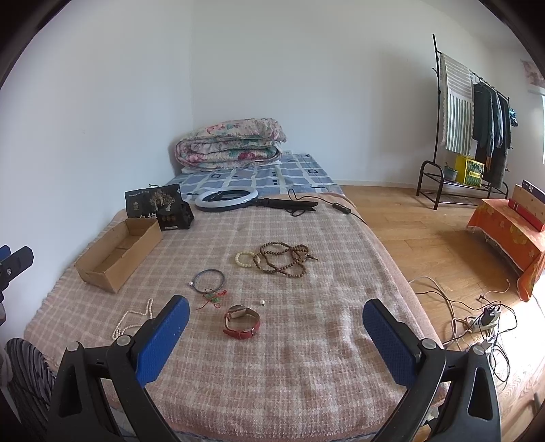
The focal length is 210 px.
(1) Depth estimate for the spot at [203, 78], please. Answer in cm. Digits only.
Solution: 136
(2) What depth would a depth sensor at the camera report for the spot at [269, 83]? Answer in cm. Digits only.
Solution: 142
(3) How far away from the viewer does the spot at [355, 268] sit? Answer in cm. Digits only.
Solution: 44
